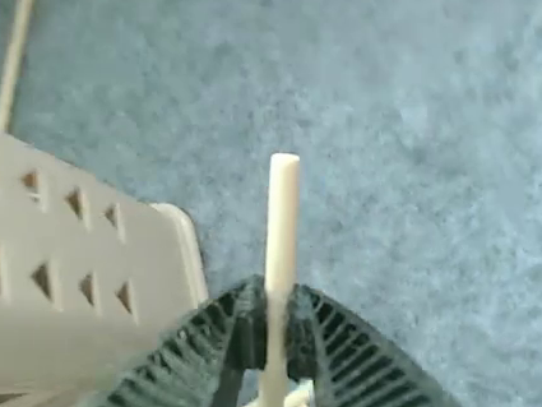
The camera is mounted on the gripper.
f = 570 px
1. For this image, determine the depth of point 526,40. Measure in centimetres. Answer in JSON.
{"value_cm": 19.2}
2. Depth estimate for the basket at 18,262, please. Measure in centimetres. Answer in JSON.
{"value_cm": 14.6}
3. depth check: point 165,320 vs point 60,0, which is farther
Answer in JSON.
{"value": "point 60,0"}
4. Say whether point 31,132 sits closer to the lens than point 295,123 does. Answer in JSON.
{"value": false}
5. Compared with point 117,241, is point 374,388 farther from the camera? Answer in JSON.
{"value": false}
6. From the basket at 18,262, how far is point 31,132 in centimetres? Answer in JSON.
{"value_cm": 16.1}
